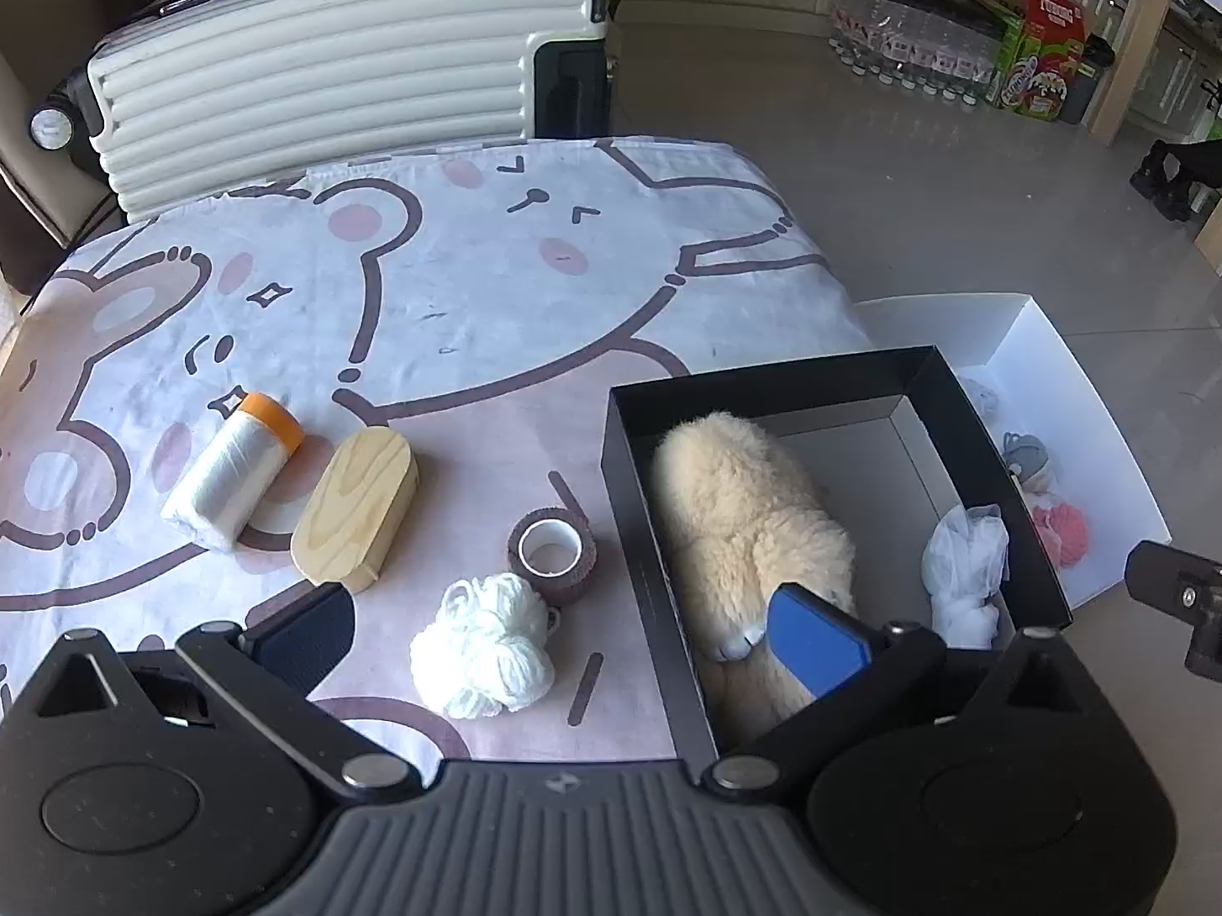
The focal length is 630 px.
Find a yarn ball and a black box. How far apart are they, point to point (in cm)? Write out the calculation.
Yarn ball: pixel (483, 650), depth ~ 25.0 cm
Black box: pixel (975, 435), depth ~ 28.9 cm
Gap across the image ~ 27.3 cm
Depth gap = 28.9 - 25.0 = 3.9 cm
Distance = sqrt(gap across the image**2 + depth gap**2) = sqrt(27.3**2 + 3.9**2) = 27.6 cm
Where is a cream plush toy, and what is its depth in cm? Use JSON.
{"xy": [748, 511], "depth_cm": 25.2}
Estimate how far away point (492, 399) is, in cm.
37.2
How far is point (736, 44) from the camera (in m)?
1.125
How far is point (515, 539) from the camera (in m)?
0.298
